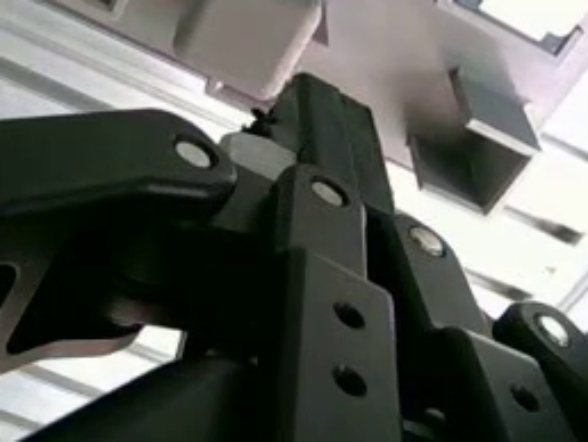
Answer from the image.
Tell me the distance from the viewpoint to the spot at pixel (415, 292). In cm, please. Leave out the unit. 11.3
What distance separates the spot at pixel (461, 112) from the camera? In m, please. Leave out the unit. 0.351
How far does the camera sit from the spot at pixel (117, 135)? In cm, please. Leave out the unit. 10.8
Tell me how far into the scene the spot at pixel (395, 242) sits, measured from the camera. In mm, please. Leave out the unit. 123
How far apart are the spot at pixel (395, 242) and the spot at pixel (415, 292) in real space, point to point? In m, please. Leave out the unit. 0.012
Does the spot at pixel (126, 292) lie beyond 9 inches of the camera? No.
